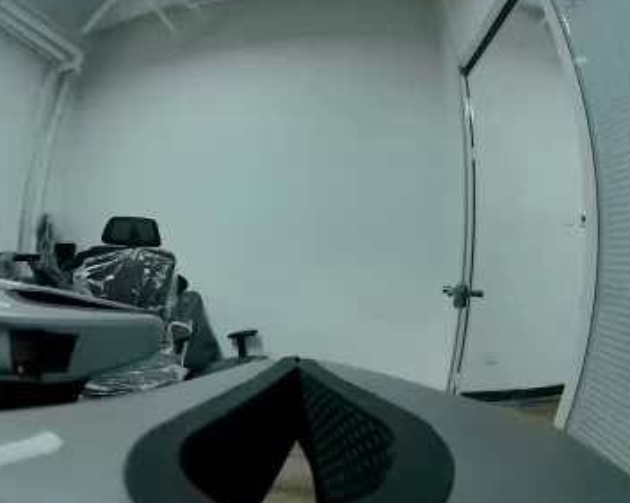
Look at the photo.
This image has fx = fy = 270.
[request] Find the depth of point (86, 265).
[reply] 105.7 centimetres
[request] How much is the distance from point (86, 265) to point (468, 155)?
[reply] 212.3 centimetres
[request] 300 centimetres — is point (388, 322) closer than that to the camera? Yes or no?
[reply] yes
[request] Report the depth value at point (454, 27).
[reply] 126.9 centimetres
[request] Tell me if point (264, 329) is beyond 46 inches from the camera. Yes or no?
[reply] yes
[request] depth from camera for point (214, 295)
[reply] 170.3 centimetres
